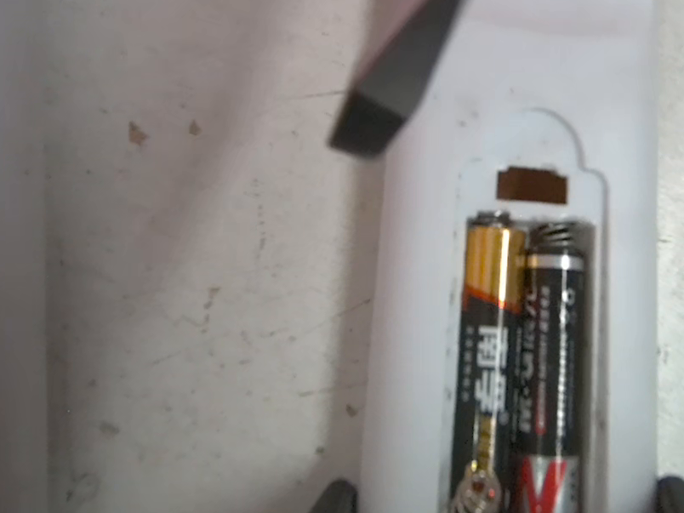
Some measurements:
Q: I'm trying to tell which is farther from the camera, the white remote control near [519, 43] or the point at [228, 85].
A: the point at [228, 85]
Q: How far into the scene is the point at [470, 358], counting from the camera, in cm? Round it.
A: about 9 centimetres
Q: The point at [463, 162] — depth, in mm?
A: about 89 millimetres
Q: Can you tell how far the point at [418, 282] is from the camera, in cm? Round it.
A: about 9 centimetres
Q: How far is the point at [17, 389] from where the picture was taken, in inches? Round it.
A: about 4 inches
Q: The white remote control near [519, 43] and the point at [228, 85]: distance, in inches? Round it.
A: about 2 inches
